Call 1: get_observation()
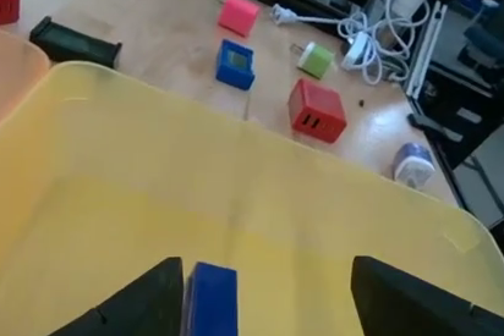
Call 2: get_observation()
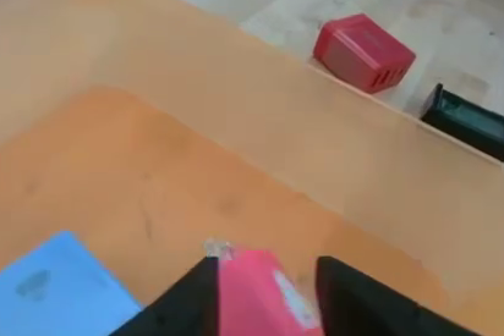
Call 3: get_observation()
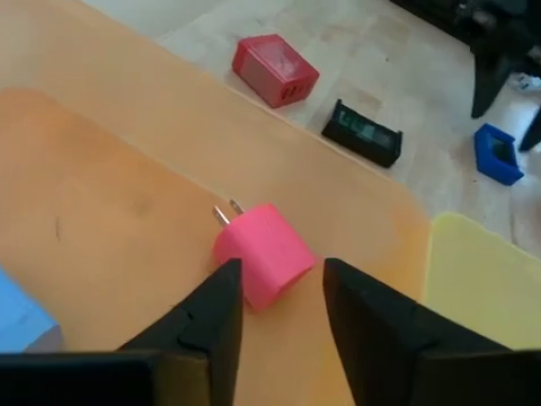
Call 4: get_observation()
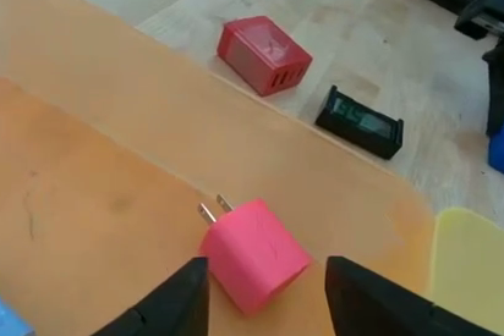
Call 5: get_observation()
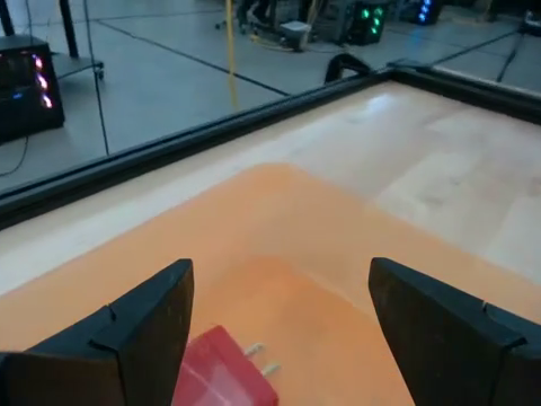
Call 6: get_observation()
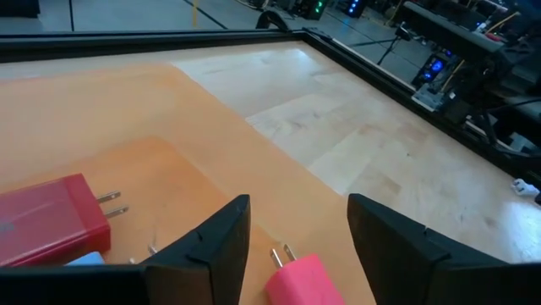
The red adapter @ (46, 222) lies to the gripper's left.
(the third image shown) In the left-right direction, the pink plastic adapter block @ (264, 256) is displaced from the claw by 0.3 cm to the left.
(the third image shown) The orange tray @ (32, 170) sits 15.8 cm from the gripper's fingertips.
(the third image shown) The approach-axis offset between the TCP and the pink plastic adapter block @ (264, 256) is 5.4 cm.
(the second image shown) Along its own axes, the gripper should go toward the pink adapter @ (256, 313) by 0.1 cm to the left and 2.9 cm down.
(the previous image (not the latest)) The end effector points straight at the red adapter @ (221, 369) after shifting 2.1 cm to the left and 6.3 cm down.
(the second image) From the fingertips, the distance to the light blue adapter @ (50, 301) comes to 7.9 cm.
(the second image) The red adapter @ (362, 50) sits 21.8 cm from the gripper's fingertips.
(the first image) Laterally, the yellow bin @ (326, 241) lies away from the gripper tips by 5.1 cm to the right.
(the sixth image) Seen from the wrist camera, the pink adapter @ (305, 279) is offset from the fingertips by 0.9 cm to the right.
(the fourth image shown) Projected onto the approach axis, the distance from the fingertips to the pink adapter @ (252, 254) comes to 5.5 cm.
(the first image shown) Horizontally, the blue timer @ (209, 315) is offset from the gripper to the left.
